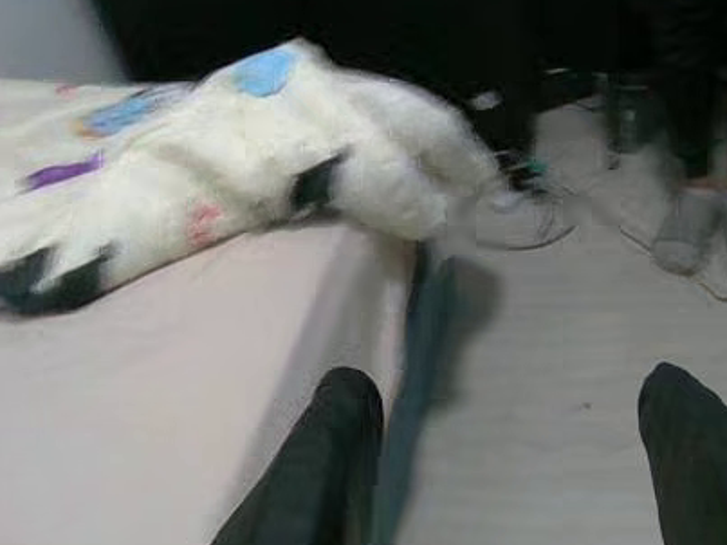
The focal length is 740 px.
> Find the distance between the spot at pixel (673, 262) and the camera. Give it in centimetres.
136.4 centimetres
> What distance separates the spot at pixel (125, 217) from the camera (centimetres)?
87.0 centimetres
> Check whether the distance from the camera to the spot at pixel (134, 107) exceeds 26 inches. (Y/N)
Y
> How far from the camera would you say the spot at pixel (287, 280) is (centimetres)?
83.5 centimetres
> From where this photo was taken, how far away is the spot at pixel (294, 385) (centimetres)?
72.6 centimetres
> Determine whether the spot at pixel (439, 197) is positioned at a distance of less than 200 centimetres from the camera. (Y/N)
Y
